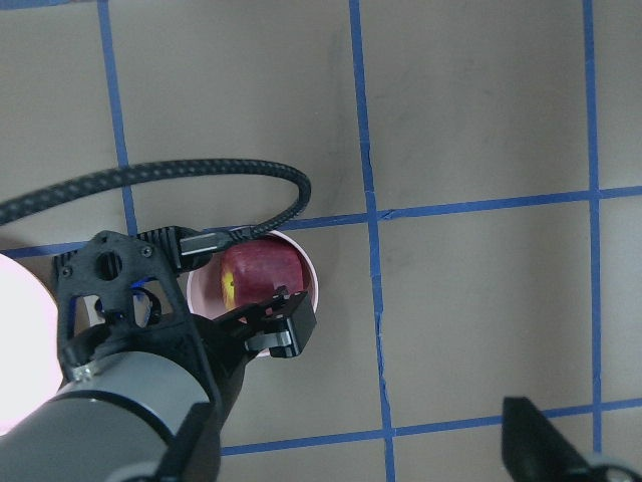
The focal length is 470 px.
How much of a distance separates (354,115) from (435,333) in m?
0.241

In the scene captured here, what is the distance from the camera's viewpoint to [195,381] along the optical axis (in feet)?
0.733

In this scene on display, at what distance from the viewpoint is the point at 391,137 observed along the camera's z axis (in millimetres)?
466

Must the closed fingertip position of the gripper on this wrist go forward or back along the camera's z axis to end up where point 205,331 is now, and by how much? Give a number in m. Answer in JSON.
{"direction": "forward", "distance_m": 0.107}

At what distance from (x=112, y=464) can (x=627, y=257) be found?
1.714ft

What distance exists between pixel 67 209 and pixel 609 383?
0.601 meters

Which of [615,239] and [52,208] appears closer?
[52,208]

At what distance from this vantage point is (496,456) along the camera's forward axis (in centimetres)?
51.5

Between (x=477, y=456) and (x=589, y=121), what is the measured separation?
37.6 centimetres

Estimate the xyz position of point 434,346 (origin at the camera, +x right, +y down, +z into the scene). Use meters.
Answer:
(0.120, 0.111, 0.496)

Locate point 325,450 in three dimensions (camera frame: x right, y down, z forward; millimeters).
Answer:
(3, 225, 505)

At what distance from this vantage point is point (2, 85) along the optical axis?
1.454 feet

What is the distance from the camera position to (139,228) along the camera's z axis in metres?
0.466

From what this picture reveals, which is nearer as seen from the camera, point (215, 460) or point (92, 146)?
point (215, 460)

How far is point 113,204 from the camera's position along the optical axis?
1.515 ft

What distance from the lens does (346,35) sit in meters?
0.452

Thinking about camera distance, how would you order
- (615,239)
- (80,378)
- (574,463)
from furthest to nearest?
(615,239) → (80,378) → (574,463)

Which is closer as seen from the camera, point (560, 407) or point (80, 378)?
point (80, 378)

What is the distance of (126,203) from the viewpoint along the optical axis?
18.20 inches

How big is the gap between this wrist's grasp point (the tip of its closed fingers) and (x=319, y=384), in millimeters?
348

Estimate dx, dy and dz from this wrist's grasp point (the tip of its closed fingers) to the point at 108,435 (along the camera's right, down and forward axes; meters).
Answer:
(-0.088, 0.011, 0.005)

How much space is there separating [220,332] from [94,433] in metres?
0.115

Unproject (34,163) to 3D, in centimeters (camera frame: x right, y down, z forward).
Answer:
(-28.1, -7.8, 45.4)

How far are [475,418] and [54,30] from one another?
58.1cm

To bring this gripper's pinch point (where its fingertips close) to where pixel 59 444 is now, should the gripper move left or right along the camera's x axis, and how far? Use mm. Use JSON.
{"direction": "left", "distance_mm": 99}

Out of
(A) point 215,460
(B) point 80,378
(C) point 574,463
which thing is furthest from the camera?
(B) point 80,378

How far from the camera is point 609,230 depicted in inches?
19.24
